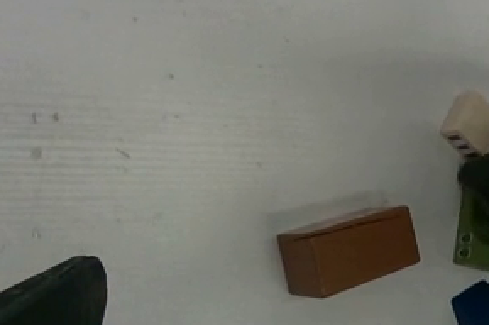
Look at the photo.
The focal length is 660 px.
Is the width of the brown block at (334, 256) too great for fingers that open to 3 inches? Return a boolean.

False

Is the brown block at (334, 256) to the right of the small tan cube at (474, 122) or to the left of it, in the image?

Left

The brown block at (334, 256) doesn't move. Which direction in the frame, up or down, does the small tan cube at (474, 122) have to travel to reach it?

Down

